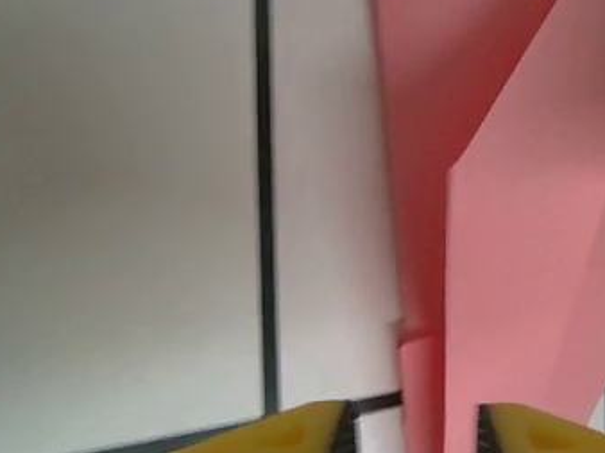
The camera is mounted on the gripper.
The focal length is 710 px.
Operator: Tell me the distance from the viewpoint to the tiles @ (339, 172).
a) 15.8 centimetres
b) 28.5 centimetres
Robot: a) 15.8 centimetres
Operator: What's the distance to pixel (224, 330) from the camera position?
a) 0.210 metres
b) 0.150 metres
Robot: b) 0.150 metres
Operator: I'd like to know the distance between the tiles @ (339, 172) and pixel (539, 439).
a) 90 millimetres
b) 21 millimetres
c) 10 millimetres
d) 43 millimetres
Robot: a) 90 millimetres
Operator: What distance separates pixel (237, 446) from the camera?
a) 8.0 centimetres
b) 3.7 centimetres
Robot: a) 8.0 centimetres
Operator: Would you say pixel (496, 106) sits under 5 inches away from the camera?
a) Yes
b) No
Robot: b) No
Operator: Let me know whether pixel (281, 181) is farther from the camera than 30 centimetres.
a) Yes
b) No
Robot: b) No
